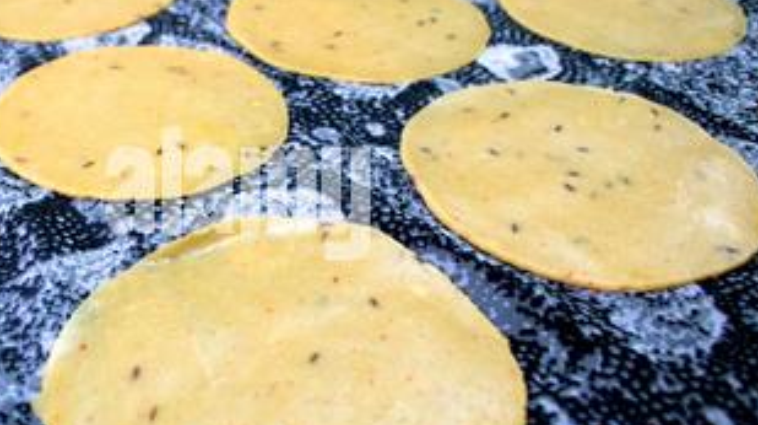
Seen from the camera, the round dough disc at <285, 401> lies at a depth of 0.310 m.
